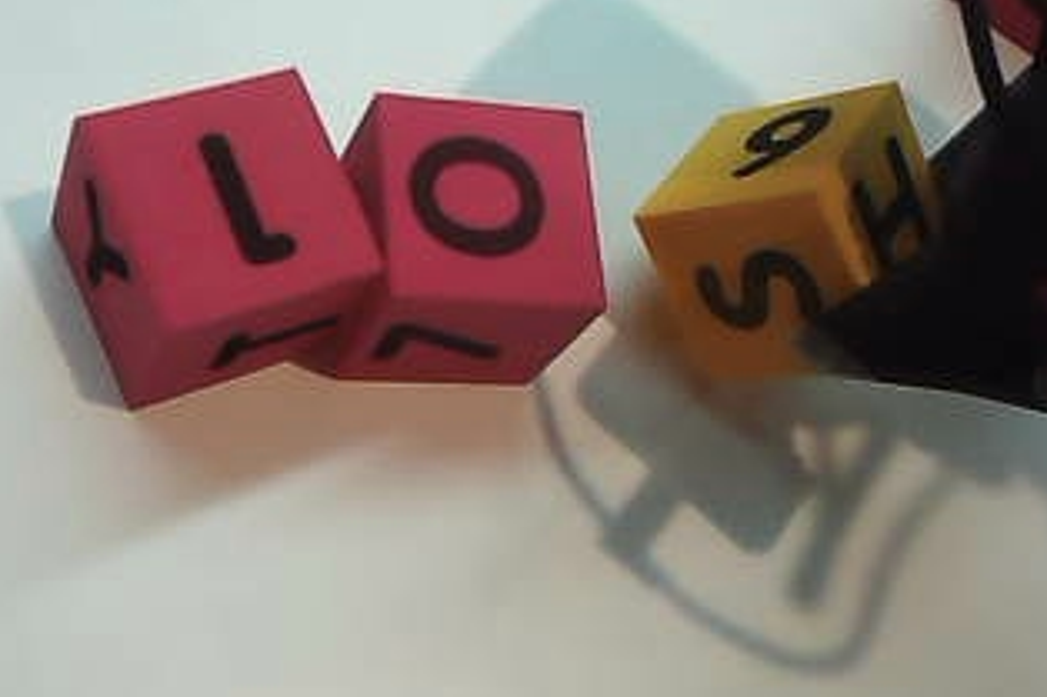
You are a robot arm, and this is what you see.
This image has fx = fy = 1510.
### Which would a vertical shutter slit moving right-to-left across the frame expose last, the yellow block at (x=795, y=201) or the pink block at (x=211, y=225)?
the pink block

### Splitting the picture with one vertical line so the pink block at (x=211, y=225) and the yellow block at (x=795, y=201) land on different sides, which side gets the yellow block at (x=795, y=201): right or left?
right

